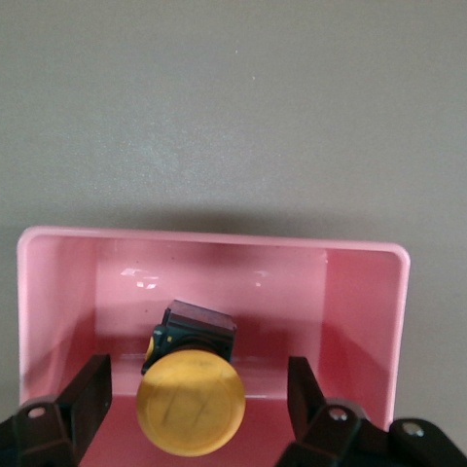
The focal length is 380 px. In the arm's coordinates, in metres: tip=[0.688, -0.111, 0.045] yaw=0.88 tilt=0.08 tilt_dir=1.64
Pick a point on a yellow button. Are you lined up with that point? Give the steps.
Yellow button: pixel (191, 401)
Spot straight below the gripper: (202, 372)
Offset right in the picture ≈ -0.004 m
Offset up in the picture ≈ 0.005 m, after correcting for the viewing angle (in raw pixels, the point is below the landing spot)
Picture right, in the arm's axes = (cos(yaw), sin(yaw)) = (cos(0.88), sin(0.88)) = (0.637, 0.771)
Picture up, in the arm's axes = (-sin(yaw), cos(yaw)) = (-0.771, 0.637)
Move = offset right · picture right + offset up · picture up = -0.004 · (0.637, 0.771) + 0.005 · (-0.771, 0.637) = (-0.006, 0.000) m
Goal = tip + move = (0.688, -0.111) + (-0.006, 0.000) = (0.682, -0.111) m
Length of the move = √((-0.006)² + 0.000²) = 0.006 m
Lined up (within 0.02 m)? 0.006 < 0.02, so yes
